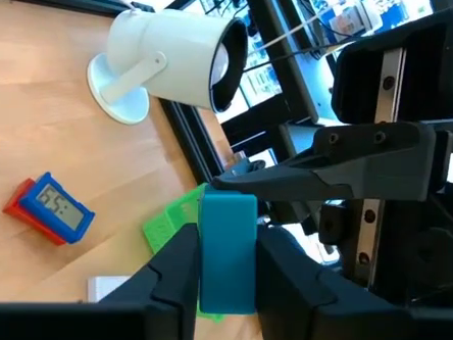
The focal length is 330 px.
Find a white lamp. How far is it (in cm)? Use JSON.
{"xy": [175, 55], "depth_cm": 35.9}
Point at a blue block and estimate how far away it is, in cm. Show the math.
Position in the image: (228, 207)
Opposite edges: (227, 192), (227, 312)
Span in pixels = 312 − 192 = 120 px
Physical span ≈ 3.4 cm
Distance from the camera = focal length × physical span ÷ span in pixels = 330 × 3.4 ÷ 120 = 9.3 cm
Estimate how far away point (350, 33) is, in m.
1.09
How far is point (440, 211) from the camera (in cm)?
13.7
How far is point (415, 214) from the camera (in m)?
0.14
